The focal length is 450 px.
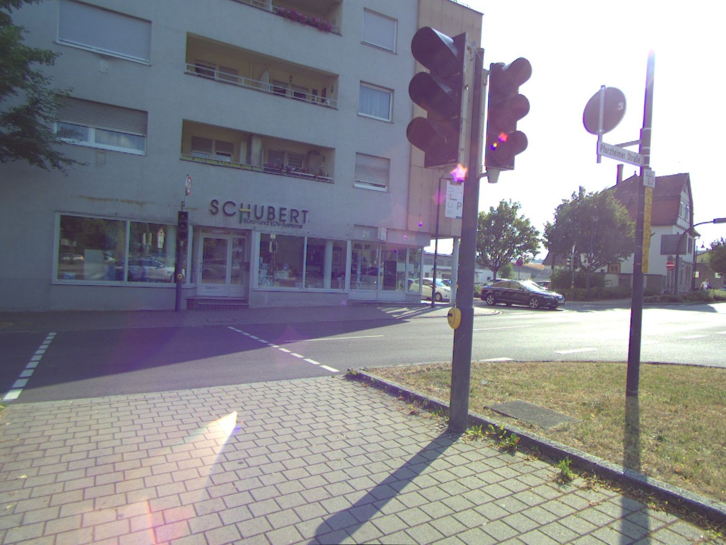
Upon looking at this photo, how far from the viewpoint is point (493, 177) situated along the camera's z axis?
4.11m

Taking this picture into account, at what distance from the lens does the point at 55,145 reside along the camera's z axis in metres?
13.3

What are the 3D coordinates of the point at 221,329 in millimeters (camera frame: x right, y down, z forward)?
(-3529, 1369, 11185)

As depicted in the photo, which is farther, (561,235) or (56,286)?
(561,235)

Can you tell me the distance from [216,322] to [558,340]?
8.94 meters

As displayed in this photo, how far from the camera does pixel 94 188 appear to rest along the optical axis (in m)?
13.8

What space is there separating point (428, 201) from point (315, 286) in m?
6.13

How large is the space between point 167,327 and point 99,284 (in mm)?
4390

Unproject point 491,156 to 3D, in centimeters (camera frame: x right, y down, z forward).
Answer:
(114, -99, 398)

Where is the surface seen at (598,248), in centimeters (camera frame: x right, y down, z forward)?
(1940, -190, 3659)

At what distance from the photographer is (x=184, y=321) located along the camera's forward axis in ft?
41.0

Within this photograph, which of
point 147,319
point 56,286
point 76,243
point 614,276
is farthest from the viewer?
point 614,276

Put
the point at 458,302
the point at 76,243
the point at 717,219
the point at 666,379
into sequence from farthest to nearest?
the point at 717,219
the point at 76,243
the point at 666,379
the point at 458,302

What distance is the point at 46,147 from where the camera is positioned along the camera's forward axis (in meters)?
11.4

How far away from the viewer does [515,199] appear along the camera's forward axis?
37667 mm

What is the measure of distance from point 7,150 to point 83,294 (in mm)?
4331

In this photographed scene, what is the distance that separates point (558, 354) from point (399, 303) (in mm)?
10429

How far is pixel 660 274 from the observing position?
137 ft

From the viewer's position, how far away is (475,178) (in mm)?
4256

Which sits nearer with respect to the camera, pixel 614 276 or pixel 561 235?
pixel 561 235

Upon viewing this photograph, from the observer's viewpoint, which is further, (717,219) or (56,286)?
(717,219)

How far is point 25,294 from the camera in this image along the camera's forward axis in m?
13.1

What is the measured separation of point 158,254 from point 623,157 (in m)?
14.2
